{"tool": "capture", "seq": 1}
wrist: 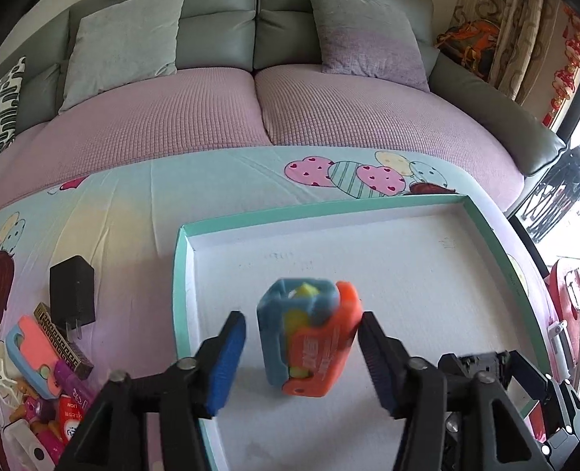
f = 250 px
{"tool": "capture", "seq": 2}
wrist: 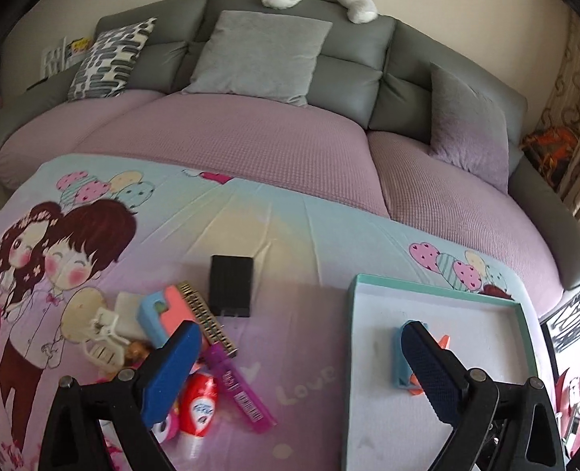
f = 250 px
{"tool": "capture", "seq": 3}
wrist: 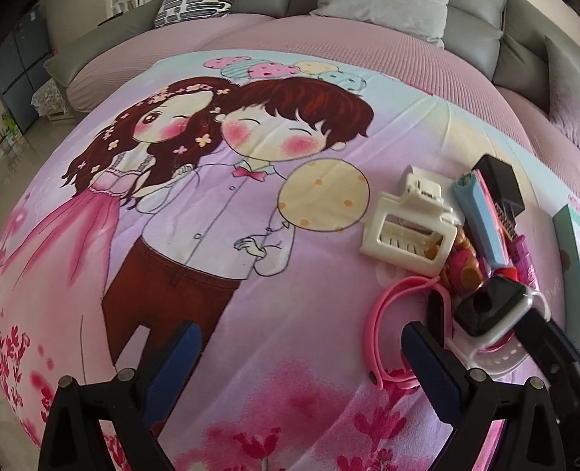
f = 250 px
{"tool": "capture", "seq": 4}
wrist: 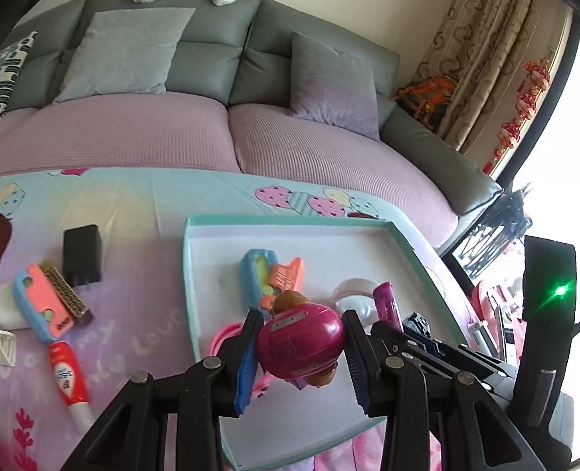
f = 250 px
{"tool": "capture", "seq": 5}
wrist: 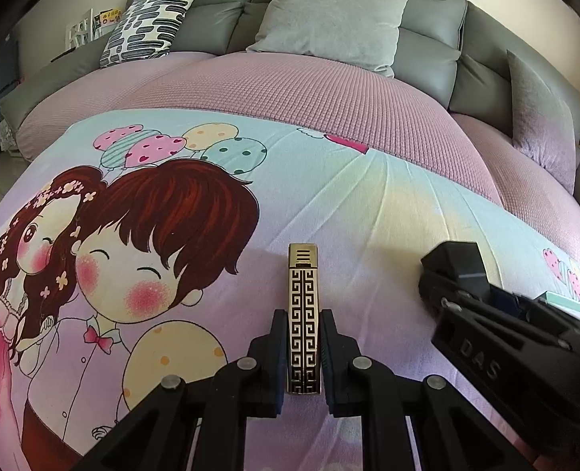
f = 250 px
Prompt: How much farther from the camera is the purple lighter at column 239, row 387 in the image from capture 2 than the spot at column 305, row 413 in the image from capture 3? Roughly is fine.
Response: 0.06 metres

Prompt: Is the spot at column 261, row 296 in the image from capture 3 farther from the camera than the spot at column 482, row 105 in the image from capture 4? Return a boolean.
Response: False

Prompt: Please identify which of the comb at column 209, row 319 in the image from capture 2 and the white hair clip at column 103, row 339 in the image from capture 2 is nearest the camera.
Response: The white hair clip

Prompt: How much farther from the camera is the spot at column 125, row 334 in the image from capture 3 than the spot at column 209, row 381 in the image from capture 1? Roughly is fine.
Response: 0.05 metres

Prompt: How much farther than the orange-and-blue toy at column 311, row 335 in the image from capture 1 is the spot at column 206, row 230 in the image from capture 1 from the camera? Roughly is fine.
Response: 0.08 metres

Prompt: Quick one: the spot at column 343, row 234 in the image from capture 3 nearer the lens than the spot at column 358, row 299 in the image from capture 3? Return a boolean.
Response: False

